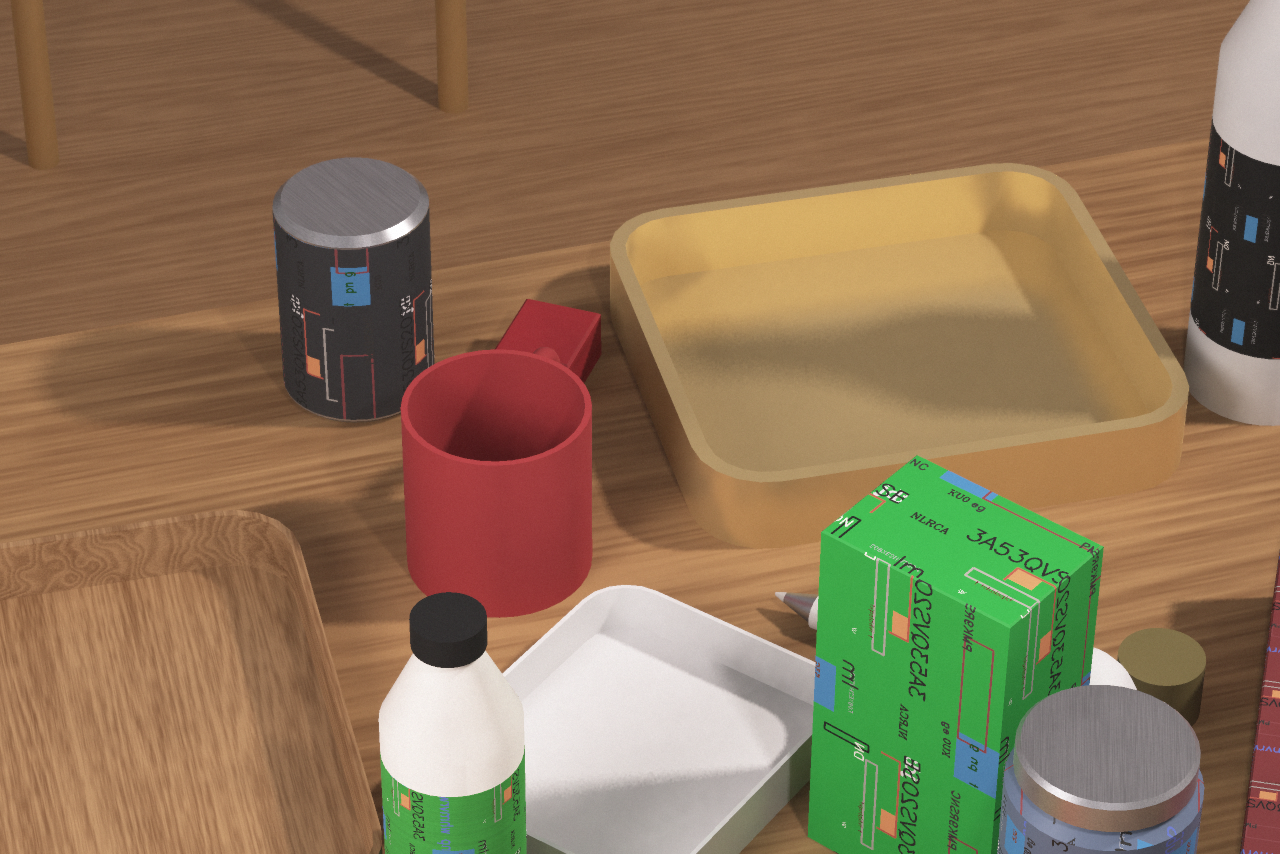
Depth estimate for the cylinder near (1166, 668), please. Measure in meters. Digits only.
1.67
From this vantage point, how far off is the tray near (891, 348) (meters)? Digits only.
1.90
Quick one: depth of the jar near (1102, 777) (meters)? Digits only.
1.44
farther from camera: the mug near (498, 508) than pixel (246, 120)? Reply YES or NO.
NO.
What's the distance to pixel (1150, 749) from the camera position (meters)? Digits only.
1.45
